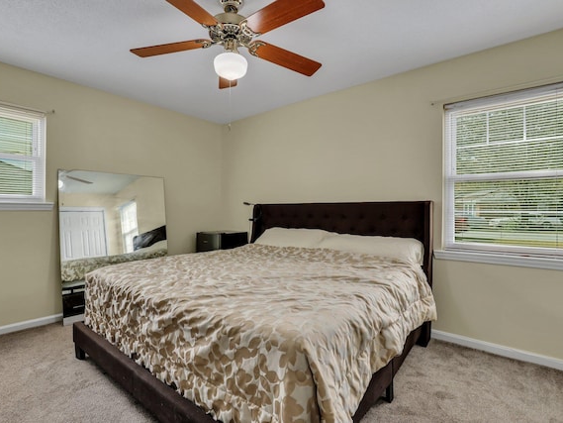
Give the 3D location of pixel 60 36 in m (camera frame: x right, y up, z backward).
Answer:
(-1.70, 1.35, -2.24)

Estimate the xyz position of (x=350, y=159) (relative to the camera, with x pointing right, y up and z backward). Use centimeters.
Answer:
(76, 57, -332)

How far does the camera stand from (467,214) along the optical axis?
8.93 feet

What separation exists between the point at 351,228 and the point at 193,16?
7.62ft

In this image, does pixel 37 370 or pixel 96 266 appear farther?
pixel 96 266

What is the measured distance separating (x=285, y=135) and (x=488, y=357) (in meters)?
3.05

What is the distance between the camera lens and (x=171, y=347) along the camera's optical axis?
1.48 m

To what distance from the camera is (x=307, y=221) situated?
11.5ft

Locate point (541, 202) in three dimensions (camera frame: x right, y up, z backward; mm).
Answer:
(2022, 69, -2395)

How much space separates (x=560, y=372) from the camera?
2.20 meters

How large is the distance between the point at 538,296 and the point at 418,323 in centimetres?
105

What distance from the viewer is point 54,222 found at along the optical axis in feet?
9.81

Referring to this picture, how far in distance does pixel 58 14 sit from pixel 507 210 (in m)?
3.69

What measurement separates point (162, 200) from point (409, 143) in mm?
2971

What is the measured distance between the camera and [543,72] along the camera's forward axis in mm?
2344

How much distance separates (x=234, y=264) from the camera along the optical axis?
2474mm

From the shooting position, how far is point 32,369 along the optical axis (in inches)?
82.4

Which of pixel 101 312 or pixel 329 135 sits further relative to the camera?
pixel 329 135

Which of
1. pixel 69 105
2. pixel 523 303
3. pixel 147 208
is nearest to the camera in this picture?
pixel 523 303

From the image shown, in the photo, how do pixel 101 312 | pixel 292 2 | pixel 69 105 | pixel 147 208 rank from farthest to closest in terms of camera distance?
pixel 147 208
pixel 69 105
pixel 101 312
pixel 292 2

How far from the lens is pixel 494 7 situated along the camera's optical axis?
2.02 metres

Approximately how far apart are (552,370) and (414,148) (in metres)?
2.01
